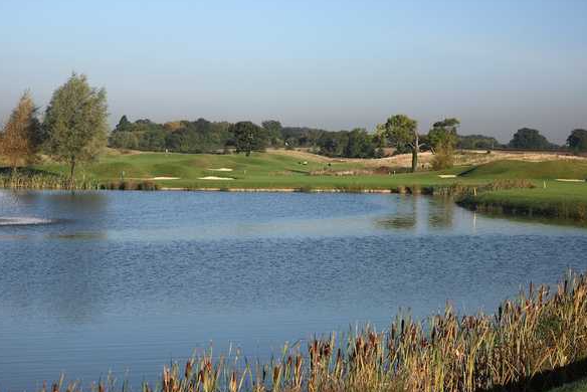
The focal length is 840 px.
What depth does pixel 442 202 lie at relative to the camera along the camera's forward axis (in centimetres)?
6840

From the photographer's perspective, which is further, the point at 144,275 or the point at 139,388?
the point at 144,275

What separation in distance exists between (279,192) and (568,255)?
4802 centimetres

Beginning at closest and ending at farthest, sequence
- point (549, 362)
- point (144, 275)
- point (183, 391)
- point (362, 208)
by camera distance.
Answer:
point (183, 391)
point (549, 362)
point (144, 275)
point (362, 208)

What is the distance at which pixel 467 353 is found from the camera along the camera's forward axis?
14.1 m

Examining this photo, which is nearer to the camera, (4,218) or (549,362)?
(549,362)

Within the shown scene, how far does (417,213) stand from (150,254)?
27575 millimetres

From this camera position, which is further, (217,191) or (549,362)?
(217,191)

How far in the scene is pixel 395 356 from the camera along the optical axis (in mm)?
12974

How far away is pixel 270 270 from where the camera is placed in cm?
2892

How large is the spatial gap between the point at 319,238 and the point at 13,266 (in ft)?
52.0

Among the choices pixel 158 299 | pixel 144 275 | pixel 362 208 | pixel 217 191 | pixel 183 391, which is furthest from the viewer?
pixel 217 191

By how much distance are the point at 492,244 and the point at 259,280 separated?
1508 centimetres

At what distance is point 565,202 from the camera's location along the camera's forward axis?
54450 millimetres

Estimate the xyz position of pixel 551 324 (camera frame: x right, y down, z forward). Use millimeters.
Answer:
(5095, 2533, 16609)

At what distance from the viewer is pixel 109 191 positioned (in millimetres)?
77518

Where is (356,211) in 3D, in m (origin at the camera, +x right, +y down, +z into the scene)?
(4.39, 1.09, 58.78)

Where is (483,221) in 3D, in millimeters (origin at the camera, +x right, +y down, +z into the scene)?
(11438, 1540, 50475)

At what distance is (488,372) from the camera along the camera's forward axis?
1290cm

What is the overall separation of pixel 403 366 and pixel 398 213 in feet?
146

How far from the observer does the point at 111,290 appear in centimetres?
2442

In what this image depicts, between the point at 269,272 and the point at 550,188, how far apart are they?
4725 centimetres

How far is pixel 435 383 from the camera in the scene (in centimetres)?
1170
